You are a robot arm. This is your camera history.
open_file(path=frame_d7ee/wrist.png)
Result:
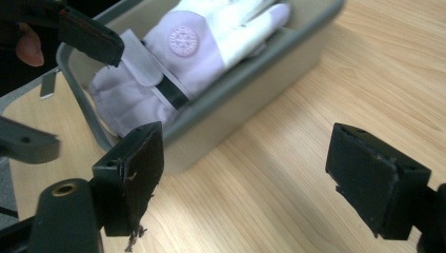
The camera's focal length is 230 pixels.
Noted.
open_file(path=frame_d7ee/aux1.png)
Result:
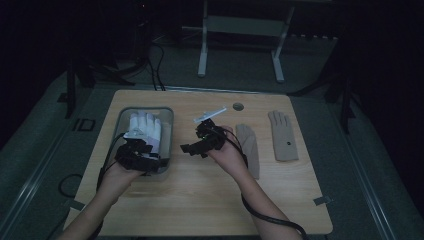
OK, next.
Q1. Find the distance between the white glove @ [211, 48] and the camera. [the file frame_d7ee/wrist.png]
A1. 0.24 meters

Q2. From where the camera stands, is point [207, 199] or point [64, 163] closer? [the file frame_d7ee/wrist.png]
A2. Point [207, 199]

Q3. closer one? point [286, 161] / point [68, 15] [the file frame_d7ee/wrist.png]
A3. Point [68, 15]

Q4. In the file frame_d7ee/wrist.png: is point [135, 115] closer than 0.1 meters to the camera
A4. No

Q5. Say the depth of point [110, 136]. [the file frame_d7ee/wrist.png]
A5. 0.20 meters

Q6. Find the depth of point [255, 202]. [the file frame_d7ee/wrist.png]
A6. 0.22 meters

